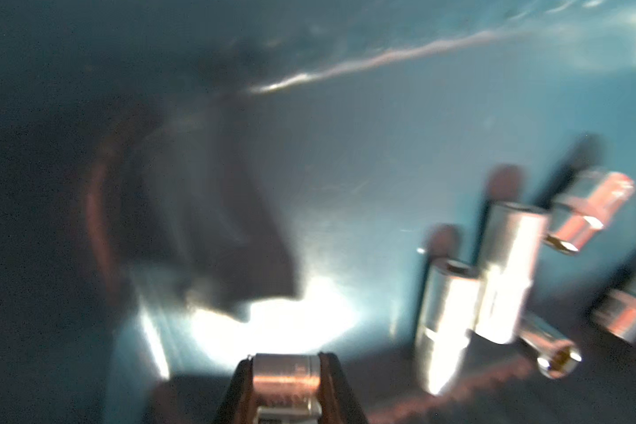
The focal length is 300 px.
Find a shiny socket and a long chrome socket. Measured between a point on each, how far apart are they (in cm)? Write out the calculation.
Shiny socket: pixel (516, 224), depth ≈ 10.1 cm
Long chrome socket: pixel (448, 305), depth ≈ 10.8 cm
Offset across the image ≈ 3.4 cm
Depth offset = 10.8 - 10.1 = 0.7 cm
Distance = sqrt(offset across the image^2 + depth offset^2) = sqrt(3.4^2 + 0.7^2) = 3.5 cm
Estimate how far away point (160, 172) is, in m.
0.090
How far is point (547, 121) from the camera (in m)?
0.108
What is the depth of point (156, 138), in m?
0.087
